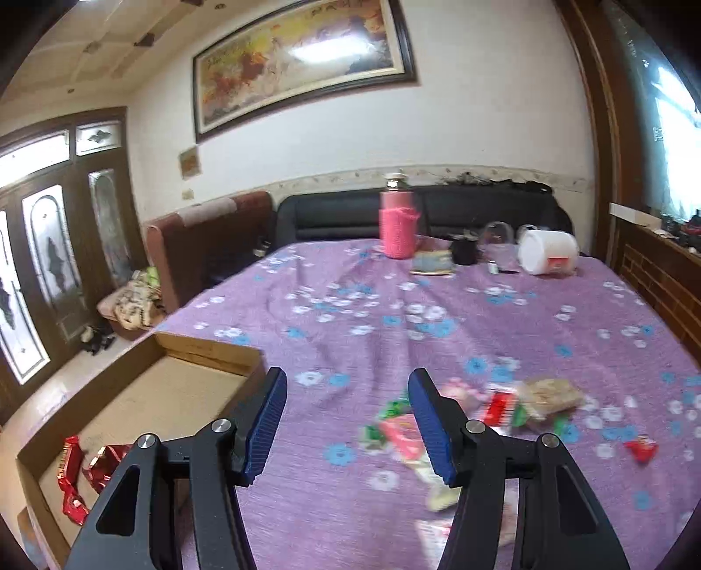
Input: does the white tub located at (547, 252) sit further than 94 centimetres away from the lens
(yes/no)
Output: No
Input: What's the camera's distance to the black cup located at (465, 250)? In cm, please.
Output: 50.2
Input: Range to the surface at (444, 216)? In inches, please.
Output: 53.0
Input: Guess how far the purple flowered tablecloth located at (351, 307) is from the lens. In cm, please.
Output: 40.1
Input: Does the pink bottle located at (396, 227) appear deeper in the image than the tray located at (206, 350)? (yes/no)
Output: Yes
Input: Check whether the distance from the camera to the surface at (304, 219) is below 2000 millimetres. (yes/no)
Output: Yes
